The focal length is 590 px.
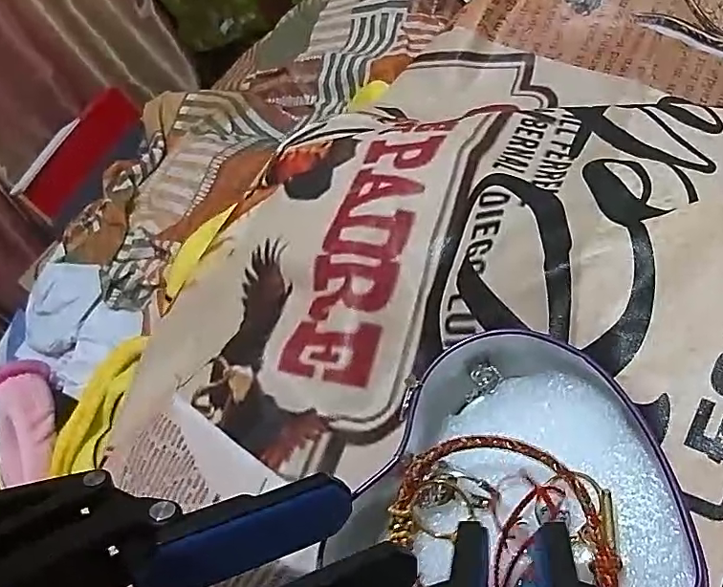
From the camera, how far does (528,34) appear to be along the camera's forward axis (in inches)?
15.03

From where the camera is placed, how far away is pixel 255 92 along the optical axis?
0.921 m

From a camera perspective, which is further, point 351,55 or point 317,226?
point 351,55

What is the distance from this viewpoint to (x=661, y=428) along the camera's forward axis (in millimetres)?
159

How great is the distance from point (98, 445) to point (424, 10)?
721mm

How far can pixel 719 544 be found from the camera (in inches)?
5.17

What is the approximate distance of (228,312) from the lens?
10.68 inches

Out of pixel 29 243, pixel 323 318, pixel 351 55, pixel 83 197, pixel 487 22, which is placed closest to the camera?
pixel 323 318

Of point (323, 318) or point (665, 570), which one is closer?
point (665, 570)

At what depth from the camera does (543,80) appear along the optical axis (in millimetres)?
367

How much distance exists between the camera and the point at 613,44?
350 millimetres

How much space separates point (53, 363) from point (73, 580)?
639 millimetres

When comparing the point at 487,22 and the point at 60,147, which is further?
the point at 60,147

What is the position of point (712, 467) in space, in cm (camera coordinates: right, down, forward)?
(10.2, 4.9, 14.5)

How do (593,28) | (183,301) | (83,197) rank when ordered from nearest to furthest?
(183,301) → (593,28) → (83,197)

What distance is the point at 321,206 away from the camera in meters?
0.268

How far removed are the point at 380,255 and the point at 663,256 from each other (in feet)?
0.362

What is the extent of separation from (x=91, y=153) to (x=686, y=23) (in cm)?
103.5

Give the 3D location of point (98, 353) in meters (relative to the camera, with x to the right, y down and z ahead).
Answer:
(-0.306, 0.055, 0.635)

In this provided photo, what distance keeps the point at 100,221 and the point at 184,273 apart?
477mm

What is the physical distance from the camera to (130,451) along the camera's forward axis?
256mm

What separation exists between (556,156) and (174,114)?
0.789 meters

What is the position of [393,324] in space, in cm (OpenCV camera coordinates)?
(1.2, 1.2, 22.7)
